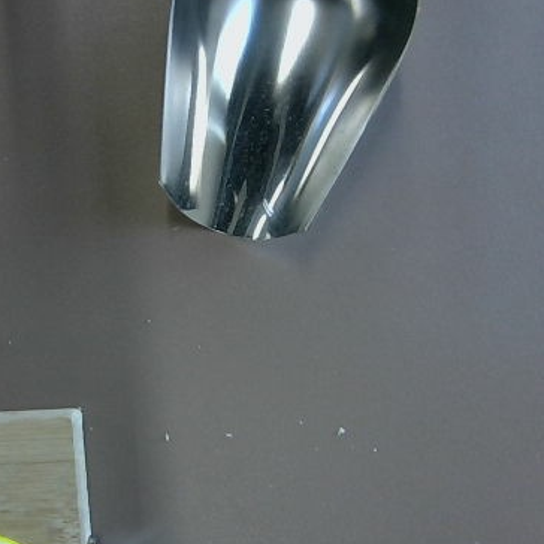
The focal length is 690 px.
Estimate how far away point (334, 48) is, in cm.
28.5
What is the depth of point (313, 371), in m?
0.322
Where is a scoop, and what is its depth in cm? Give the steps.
Pixel: (286, 69)
Opposite edges: (164, 66), (390, 81)
Span in the image = √((390 - 164)² + (81 - 66)²) = 226 px
Real span ≈ 9.2 cm
Distance from the camera = focal length × real span / span in the image = 690 × 9.2 / 226 = 28.1 cm
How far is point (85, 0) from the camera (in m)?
0.321
